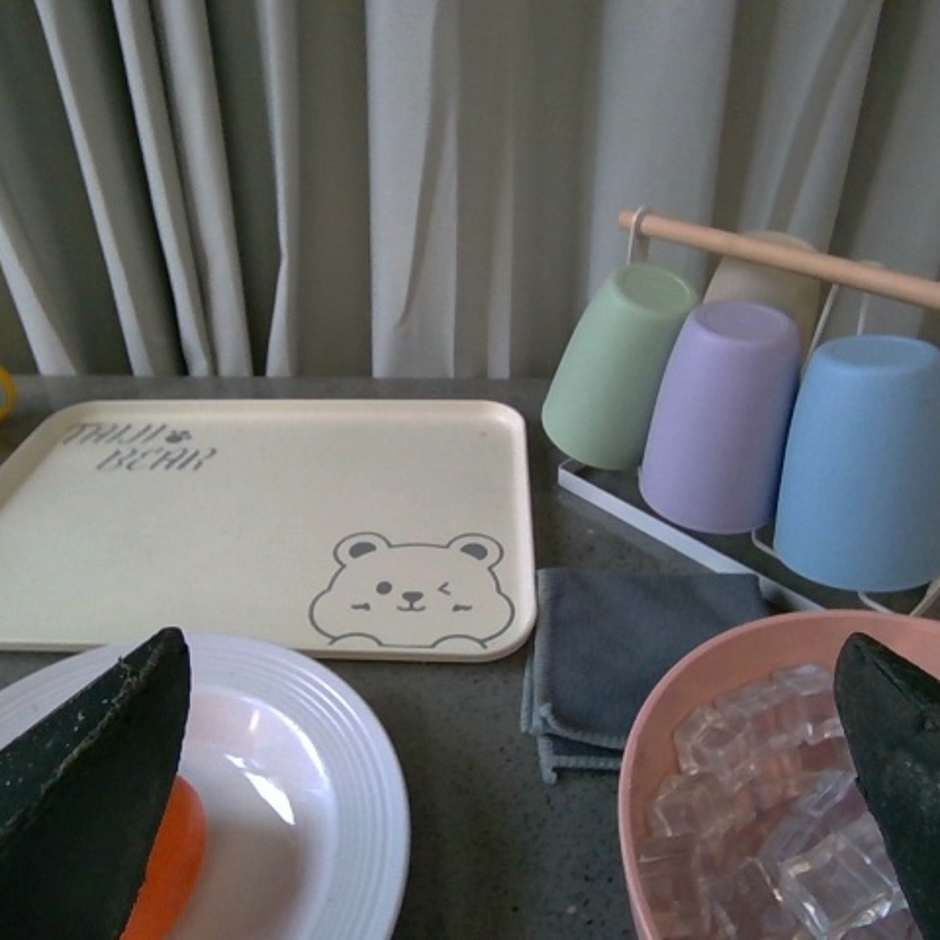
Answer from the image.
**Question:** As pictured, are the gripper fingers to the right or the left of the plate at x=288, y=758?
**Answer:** right

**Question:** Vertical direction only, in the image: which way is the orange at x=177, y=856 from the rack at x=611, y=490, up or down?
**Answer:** down

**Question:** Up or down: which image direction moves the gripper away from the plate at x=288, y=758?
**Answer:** up

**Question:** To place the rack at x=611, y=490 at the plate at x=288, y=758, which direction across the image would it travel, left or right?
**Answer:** left

